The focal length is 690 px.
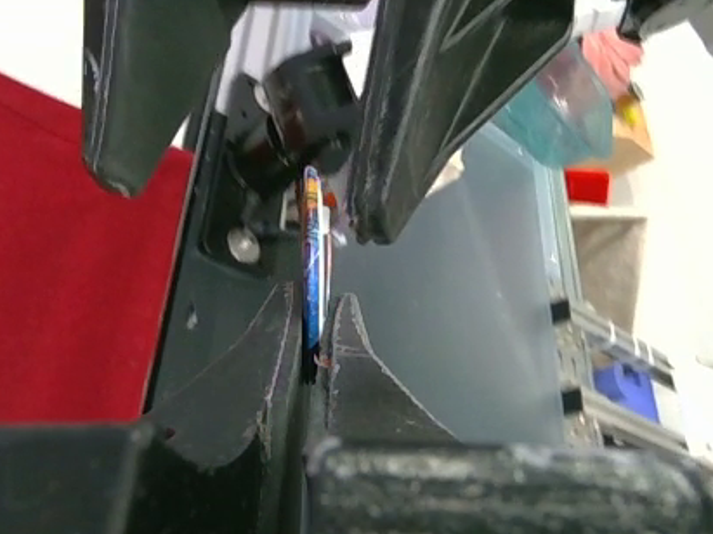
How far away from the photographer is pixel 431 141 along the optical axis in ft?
0.447

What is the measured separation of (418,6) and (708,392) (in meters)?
1.024

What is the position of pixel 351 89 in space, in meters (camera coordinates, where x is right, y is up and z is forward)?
(-0.004, 0.128, 0.486)

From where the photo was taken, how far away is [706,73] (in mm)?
2520

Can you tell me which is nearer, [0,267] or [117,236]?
[0,267]

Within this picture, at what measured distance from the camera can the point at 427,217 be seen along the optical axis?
76.9cm

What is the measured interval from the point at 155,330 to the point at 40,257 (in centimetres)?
9.2

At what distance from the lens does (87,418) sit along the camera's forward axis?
428 millimetres

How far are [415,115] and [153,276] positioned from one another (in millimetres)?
406

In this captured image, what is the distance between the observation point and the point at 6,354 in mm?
407

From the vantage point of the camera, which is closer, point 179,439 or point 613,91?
point 179,439

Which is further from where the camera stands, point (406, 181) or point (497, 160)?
point (497, 160)

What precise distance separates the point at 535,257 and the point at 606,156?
22.1cm

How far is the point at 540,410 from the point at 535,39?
679 millimetres

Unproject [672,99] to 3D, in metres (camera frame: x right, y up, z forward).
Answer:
(1.197, 0.636, 2.572)

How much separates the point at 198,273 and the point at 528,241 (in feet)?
1.703

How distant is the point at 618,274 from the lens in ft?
4.175

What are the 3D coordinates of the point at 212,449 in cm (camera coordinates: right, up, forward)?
(-1.4, -1.8, 6.8)

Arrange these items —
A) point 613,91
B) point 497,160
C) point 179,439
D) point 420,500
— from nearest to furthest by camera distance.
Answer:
point 420,500
point 179,439
point 497,160
point 613,91

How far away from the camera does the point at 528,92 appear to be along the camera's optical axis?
3.018 ft

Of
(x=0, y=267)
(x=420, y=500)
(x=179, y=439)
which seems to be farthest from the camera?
(x=0, y=267)

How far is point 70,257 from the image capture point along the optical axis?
456 mm

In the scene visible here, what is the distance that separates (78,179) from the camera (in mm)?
481
